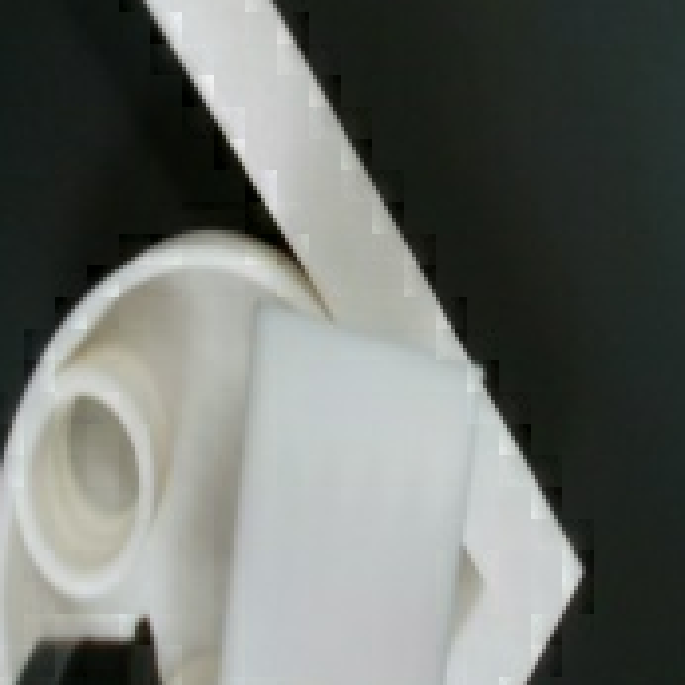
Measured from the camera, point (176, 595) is 181 mm away.
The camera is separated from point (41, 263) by 178 mm.
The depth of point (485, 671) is 170 mm.
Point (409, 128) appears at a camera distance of 183 mm.
